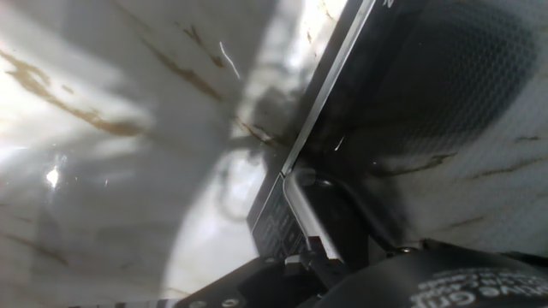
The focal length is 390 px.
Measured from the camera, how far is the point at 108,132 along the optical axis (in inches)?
12.07

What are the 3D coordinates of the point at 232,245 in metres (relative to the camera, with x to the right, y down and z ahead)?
(-0.052, 0.101, 0.431)

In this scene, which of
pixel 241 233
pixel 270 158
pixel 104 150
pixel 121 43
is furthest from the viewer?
pixel 241 233

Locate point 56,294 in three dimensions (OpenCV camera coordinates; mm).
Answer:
(-222, 139, 388)

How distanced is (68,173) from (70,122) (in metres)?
0.048

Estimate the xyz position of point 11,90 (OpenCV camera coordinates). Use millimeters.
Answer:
(-184, -45, 266)

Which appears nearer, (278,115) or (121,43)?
(121,43)

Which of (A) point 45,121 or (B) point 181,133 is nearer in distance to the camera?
(A) point 45,121

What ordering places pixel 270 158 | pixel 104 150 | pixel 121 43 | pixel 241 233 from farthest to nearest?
pixel 241 233 > pixel 270 158 > pixel 104 150 > pixel 121 43

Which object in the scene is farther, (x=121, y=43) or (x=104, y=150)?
(x=104, y=150)

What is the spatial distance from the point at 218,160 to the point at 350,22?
0.166 meters

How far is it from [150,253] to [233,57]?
22.2 centimetres

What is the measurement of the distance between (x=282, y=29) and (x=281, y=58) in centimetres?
2.4

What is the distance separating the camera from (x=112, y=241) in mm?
373

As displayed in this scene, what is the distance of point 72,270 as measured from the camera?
37.7cm

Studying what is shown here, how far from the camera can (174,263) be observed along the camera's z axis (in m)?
0.417

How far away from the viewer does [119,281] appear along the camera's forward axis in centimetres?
40.6

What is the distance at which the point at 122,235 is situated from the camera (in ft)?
1.220

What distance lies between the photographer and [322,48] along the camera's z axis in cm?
32.4

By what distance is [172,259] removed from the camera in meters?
0.413

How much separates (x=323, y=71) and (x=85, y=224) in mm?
253

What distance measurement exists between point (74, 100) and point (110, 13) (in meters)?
0.071

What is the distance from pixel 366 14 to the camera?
0.899 ft
